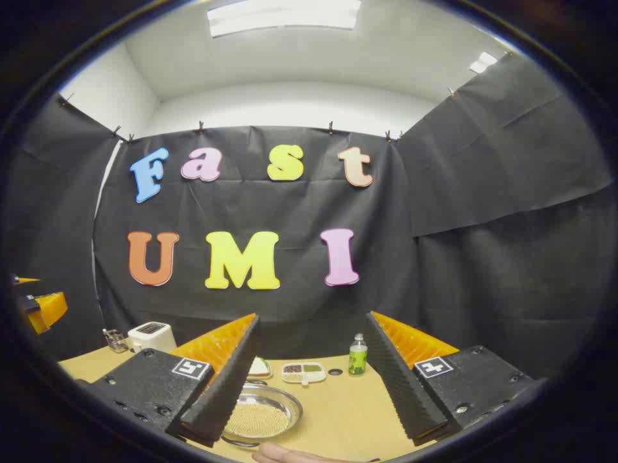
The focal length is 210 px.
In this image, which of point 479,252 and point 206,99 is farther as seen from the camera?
point 206,99

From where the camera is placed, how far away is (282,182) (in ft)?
3.60

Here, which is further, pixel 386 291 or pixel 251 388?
pixel 386 291

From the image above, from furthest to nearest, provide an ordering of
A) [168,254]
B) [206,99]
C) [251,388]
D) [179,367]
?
[206,99] → [168,254] → [251,388] → [179,367]

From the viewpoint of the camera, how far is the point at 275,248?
1002 mm

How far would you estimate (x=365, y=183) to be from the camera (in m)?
1.12

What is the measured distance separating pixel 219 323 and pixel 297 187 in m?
0.89

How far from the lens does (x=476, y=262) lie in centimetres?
58.8

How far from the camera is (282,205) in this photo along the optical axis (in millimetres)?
1065

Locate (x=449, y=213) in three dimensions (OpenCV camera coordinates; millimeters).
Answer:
(620, -93, 768)

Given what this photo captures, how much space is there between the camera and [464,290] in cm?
62.8

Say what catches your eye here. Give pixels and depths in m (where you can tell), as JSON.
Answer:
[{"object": "shallow metal pot", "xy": [261, 417]}, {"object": "green bottle", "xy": [357, 355], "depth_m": 0.557}, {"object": "divided dish", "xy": [303, 372], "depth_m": 0.612}, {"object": "wire holder", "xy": [116, 340]}]

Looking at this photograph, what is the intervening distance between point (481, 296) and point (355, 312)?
24.16 inches

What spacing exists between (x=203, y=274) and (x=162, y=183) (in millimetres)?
620

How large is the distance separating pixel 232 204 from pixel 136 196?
1.951ft

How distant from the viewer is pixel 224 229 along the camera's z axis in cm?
98.8

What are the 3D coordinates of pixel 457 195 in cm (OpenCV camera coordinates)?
(63.6, -17.9, 71.3)

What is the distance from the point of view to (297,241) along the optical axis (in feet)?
3.34
